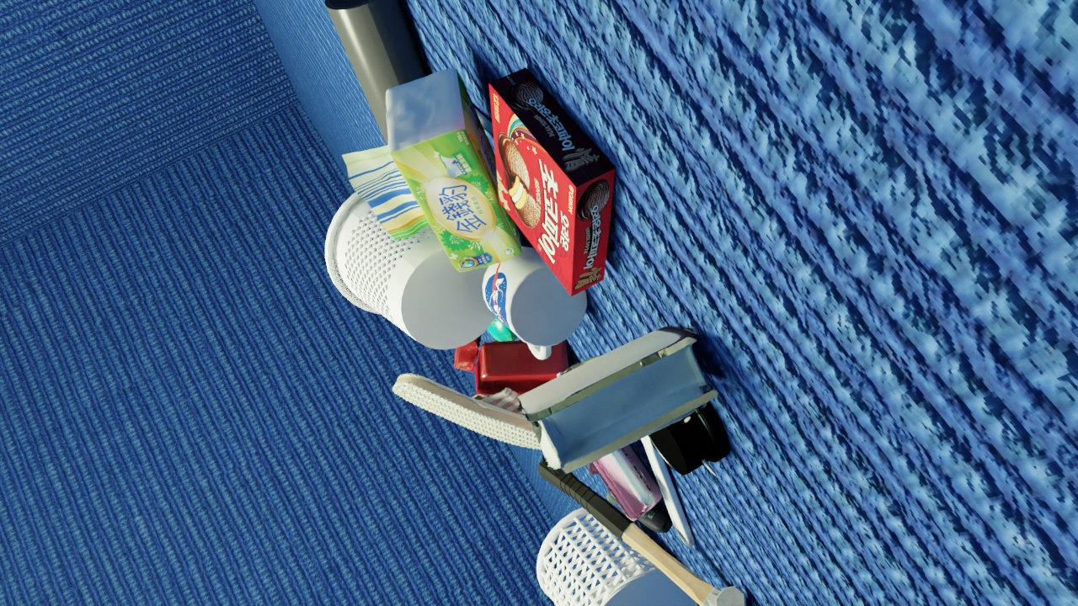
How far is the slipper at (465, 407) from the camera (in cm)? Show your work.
Edge pixels: (394, 384), (538, 438)
Actual size parallel to the image plane ≈ 21.7 cm
Size in the image = √((538 − 394)² + (438 − 384)²) = 154 px
Focal length ≈ 770 px
Depth = focal length × actual size ÷ size in the image = 770 × 21.7 ÷ 154 = 108.5 cm
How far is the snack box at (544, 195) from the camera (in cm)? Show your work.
Edge pixels: (488, 91), (608, 251)
Actual size parallel to the image plane ≈ 17.5 cm
Size in the image = √((608 − 488)² + (251 − 91)²) = 200 px
Depth = focal length × actual size ÷ size in the image = 770 × 17.5 ÷ 200 = 67.4 cm
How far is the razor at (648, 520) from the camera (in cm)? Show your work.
Edge pixels: (607, 500), (667, 512)
Actual size parallel to the image plane ≈ 8.6 cm
Size in the image = √((667 − 607)² + (512 − 500)²) = 61 px
Depth = focal length × actual size ÷ size in the image = 770 × 8.6 ÷ 61 = 108.6 cm
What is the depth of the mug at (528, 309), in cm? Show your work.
Edge pixels: (491, 265), (565, 340)
Actual size parallel to the image plane ≈ 11.8 cm
Size in the image = √((565 − 491)² + (340 − 265)²) = 105 px
Depth = focal length × actual size ÷ size in the image = 770 × 11.8 ÷ 105 = 86.5 cm
